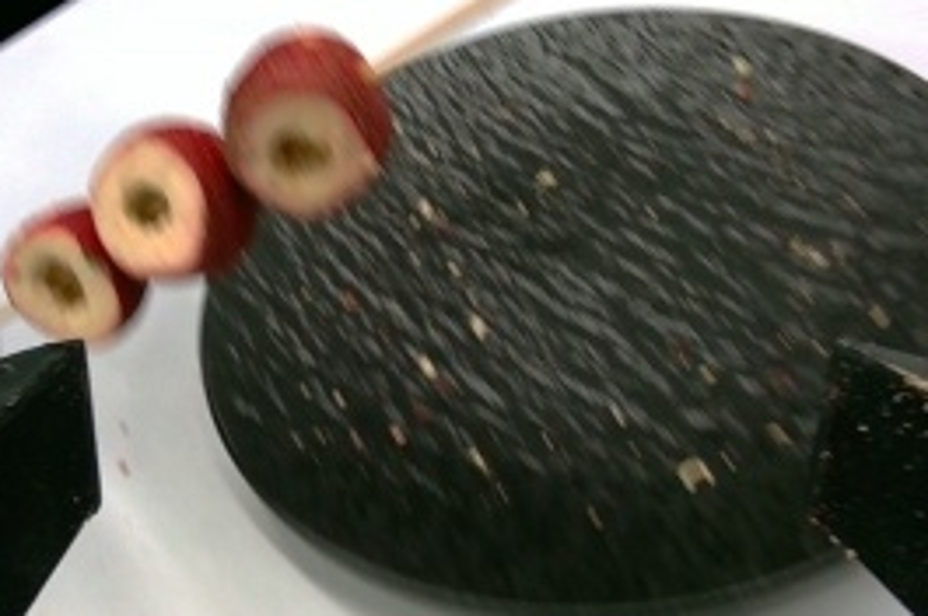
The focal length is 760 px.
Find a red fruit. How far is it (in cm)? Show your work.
Location: (306, 113)
Endpoints: (225, 124), (390, 124)
Apparent span = 390 - 225 = 165 px
Real span ≈ 2.9 cm
Distance from the camera = focal length · real span / apparent span = 760 · 2.9 / 165 = 13.4 cm
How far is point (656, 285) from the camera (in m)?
0.200
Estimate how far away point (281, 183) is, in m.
0.139
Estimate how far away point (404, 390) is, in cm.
20.0
